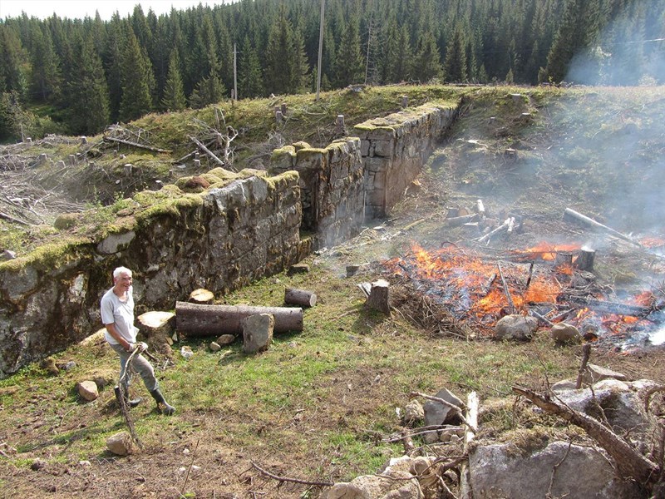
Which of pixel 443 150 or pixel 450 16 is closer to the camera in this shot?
pixel 443 150

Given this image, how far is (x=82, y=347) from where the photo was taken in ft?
22.8

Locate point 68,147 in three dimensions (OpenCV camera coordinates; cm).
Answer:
(-1454, -561, 2828)

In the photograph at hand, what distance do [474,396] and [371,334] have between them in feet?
11.0

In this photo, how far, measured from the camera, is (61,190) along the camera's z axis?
23078 mm

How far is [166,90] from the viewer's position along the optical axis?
53000 millimetres

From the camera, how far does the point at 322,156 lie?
40.3 feet

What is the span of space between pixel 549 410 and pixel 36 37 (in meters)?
90.9

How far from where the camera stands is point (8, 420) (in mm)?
5633

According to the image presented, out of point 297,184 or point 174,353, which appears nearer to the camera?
point 174,353

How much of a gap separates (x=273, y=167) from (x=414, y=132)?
275 inches

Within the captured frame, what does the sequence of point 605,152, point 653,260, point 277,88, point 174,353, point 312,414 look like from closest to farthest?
point 312,414 < point 174,353 < point 653,260 < point 605,152 < point 277,88

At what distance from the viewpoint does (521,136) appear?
18734mm

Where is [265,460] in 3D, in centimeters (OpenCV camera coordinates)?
(-64, 203, 493)

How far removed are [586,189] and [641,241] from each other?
367cm

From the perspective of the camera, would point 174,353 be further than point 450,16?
No

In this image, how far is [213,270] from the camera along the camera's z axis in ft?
30.4

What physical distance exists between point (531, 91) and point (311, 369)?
18.8 m

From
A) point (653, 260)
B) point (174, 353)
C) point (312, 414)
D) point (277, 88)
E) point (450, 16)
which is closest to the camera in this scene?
point (312, 414)

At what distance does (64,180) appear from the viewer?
78.3ft

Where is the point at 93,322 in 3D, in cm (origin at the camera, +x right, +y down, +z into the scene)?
(-335, 102, 720)

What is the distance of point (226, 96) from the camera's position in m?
56.8

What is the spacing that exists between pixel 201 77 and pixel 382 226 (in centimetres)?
5415
